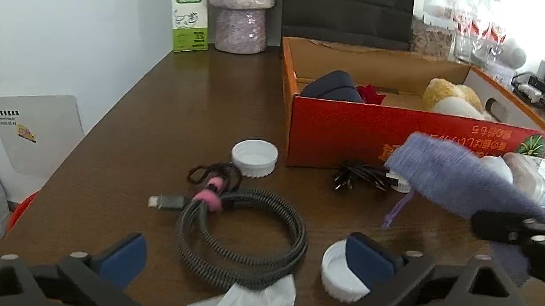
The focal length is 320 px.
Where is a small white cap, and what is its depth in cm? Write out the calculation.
Position in the image: (255, 157)
Endpoints: (231, 158), (277, 158)
Apparent size = 277 - 231 = 46 px
Physical size ≈ 4.1 cm
Distance = focal length × physical size / apparent size = 320 × 4.1 / 46 = 28.5 cm
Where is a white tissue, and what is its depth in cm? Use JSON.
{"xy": [243, 305], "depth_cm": 16.7}
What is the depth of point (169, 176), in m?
0.286
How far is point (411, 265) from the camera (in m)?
0.082
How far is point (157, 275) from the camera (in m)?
0.197
